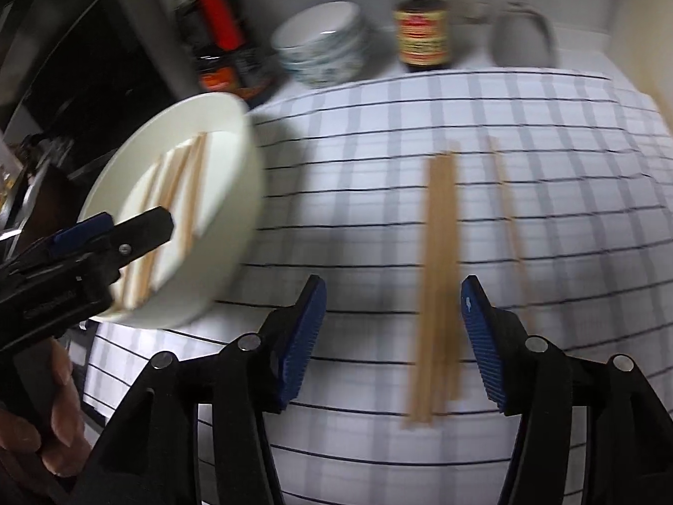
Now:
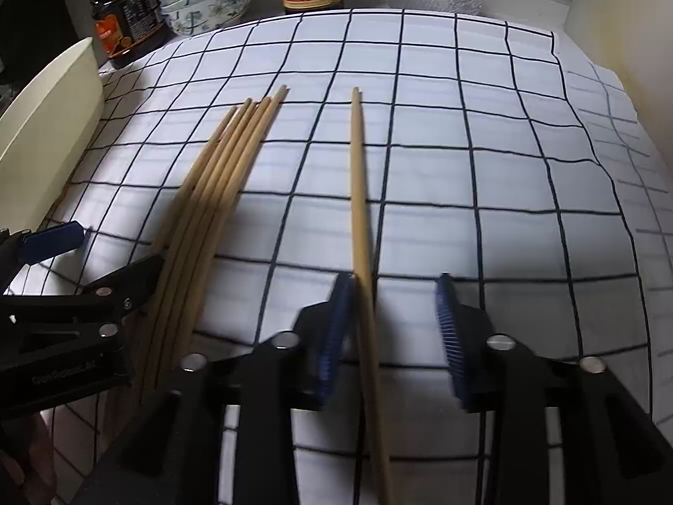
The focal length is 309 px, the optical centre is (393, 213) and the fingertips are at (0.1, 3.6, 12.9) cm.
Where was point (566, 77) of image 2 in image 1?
[622, 111]
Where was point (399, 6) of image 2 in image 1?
[499, 61]
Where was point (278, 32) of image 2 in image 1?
[417, 90]
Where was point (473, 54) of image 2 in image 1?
[562, 102]
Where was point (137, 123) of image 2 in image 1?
[313, 172]
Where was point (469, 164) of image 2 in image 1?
[575, 191]
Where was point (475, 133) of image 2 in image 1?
[576, 167]
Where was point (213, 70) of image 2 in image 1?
[368, 124]
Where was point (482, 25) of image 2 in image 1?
[563, 77]
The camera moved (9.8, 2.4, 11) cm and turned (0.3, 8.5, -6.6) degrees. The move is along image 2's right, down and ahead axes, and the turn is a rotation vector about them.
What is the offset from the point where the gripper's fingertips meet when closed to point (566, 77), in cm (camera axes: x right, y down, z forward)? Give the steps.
Match in image 1: (622, 111)
Lens distortion: large, but it has little effect on this depth
With the camera's turn undone = (622, 111) rotated by (-0.3, -8.5, 6.6) degrees = (566, 144)
Parallax in y = 144 - 77 = 67 px
Pixels from centre = 144 - 213 = -69 px
Depth = (focal length × move down - pixels from centre × move ahead) / parallax = (309 × 2.4 - (-69) × 11) / 67 = (741.6 - (-759)) / 67 = 1500.6 / 67 = 22.4 cm
Right of the camera ≈ 15.4 cm
Down from the camera ≈ -12.1 cm
Offset = (right, down, depth) - fingertips = (15.4, -12.1, 22.4) - (0.1, 3.6, 12.9) = (15.3, -15.7, 9.5) cm
Between the fingers? no
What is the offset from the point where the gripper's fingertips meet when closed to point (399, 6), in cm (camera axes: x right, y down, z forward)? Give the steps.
Match in image 1: (499, 61)
Lens distortion: too large to triangulate
Depth ≈ 25.3 cm
Right of the camera ≈ 0.6 cm
Down from the camera ≈ -20.2 cm
Offset = (right, down, depth) - fingertips = (0.6, -20.2, 25.3) - (0.1, 3.6, 12.9) = (0.5, -23.8, 12.4) cm
Between the fingers? no
